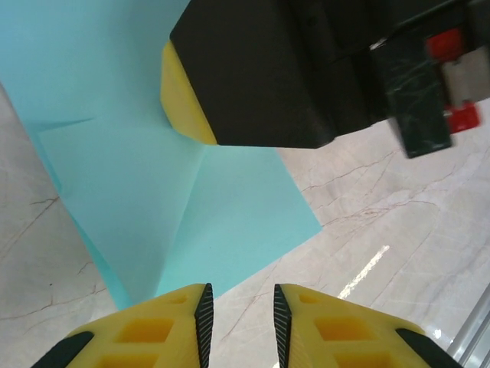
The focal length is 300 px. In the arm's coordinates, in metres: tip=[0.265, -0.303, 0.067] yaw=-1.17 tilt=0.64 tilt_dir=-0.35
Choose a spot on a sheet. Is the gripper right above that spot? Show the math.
Sheet: at (130, 192)
Going straight down, the gripper lands at: (192, 262)
Offset right in the image ≈ -0.027 m
Offset up in the image ≈ 0.032 m
Image right, in the arm's axes = (cos(yaw), sin(yaw)) = (cos(-1.17), sin(-1.17)) = (0.390, -0.921)
Image up, in the arm's axes = (-sin(yaw), cos(yaw)) = (0.921, 0.390)
Move = offset right × image right + offset up × image up = -0.027 × (0.390, -0.921) + 0.032 × (0.921, 0.390) = (0.019, 0.037) m
Goal = tip + move = (0.265, -0.303) + (0.019, 0.037) = (0.284, -0.266) m
Length of the move = √(0.019² + 0.037²) = 0.042 m
Lined up (within 0.02 m)? 0.042 ≥ 0.02, so no
